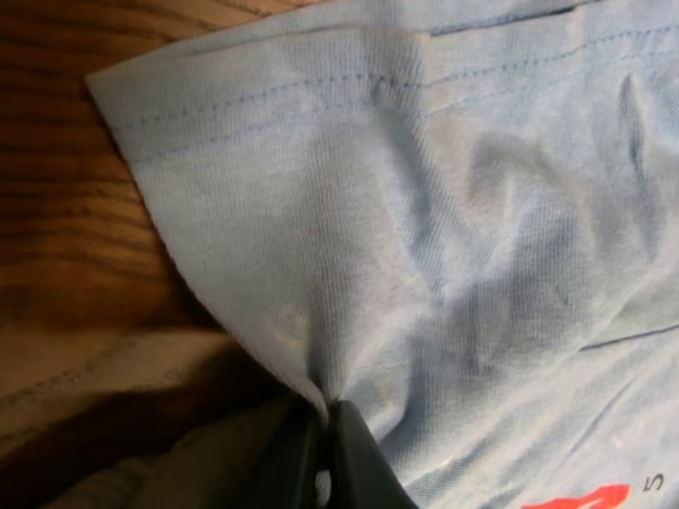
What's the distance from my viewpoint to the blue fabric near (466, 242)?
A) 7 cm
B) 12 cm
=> B)
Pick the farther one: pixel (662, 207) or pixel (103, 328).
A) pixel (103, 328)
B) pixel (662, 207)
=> B)
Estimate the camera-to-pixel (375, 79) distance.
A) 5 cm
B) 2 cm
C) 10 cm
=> C)
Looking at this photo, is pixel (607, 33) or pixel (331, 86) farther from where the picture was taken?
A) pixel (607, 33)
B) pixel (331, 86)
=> A)
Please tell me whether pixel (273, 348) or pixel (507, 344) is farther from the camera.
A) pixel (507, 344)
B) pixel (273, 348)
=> A)
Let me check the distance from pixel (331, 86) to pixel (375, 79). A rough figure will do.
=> 1 cm
